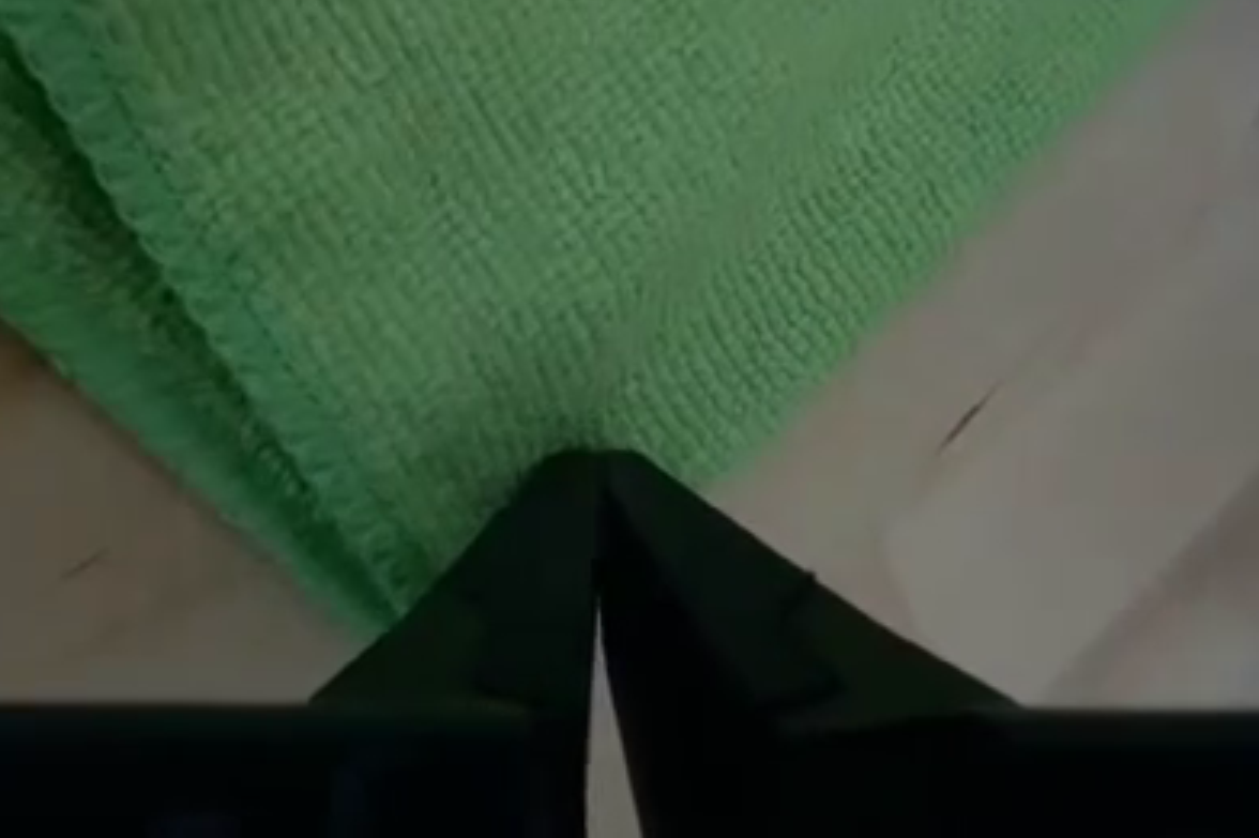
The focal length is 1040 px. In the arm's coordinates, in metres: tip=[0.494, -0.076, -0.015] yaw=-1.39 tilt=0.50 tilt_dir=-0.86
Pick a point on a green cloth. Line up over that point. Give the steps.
Green cloth: at (444, 85)
Going straight down, the gripper lands at: (601, 505)
Gap right in the image ≈ -0.020 m
Gap up in the image ≈ 0.042 m
Image right, in the arm's axes = (cos(yaw), sin(yaw)) = (cos(-1.39), sin(-1.39)) = (0.180, -0.984)
Image up, in the arm's axes = (-sin(yaw), cos(yaw)) = (0.984, 0.180)
Move = gap right × image right + gap up × image up = -0.020 × (0.180, -0.984) + 0.042 × (0.984, 0.180) = (0.038, 0.027) m
Target = tip + move = (0.494, -0.076) + (0.038, 0.027) = (0.532, -0.049) m
Distance to move = √(0.038² + 0.027²) = 0.047 m
Lined up to begin with (within 0.02 m)? 0.047 ≥ 0.02, so no
